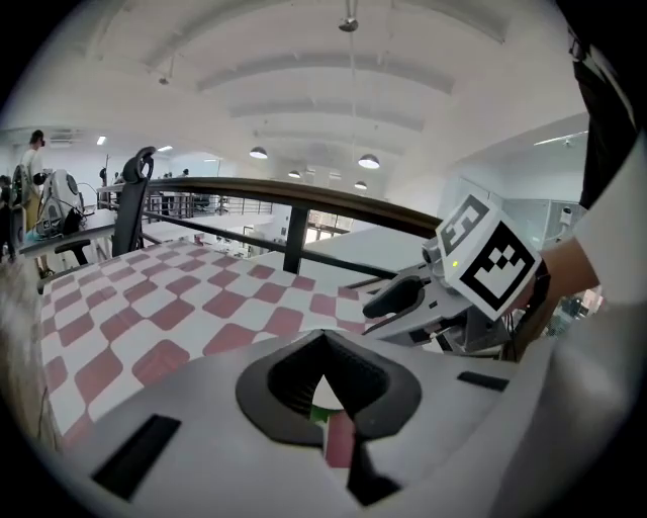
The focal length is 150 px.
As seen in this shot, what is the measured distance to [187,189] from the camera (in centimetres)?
63.8

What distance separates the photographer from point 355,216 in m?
0.54

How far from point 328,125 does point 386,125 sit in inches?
71.94

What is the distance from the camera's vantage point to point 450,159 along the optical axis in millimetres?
2137

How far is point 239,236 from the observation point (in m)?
0.74

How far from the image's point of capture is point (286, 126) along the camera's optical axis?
4.31 m

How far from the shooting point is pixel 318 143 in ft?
16.60

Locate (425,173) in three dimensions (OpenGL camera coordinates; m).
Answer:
(2.670, 2.195, -3.260)

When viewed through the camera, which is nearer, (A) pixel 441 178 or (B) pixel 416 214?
(B) pixel 416 214

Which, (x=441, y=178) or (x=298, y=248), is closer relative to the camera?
(x=298, y=248)

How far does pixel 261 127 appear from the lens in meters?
4.38

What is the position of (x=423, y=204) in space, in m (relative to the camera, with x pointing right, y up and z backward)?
(2.603, 1.367, -3.442)

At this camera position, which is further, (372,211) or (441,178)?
(441,178)

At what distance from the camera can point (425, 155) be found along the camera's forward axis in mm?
3144

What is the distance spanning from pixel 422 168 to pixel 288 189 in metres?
4.58

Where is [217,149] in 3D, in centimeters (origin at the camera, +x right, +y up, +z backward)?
(-364.5, 376.5, -402.3)

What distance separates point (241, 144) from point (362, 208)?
6.74 meters

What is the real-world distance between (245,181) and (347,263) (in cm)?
56.6

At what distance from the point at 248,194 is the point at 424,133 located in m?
4.98

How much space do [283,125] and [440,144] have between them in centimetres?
482.7

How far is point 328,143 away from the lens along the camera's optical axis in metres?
4.97
